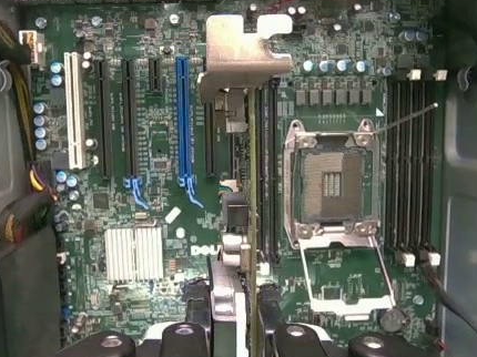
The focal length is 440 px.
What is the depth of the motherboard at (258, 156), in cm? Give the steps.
Actual span ≈ 31.7 cm
Edges: (38, 155), (440, 158)
Span in pixels = sqrt((440 - 38)^2 + (158 - 155)^2) = 402 px
Depth = focal length * actual span / span in pixels = 440 * 31.7 / 402 = 34.7 cm
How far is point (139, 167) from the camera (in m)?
0.34
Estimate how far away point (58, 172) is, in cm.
33.5
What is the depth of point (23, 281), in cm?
26.1
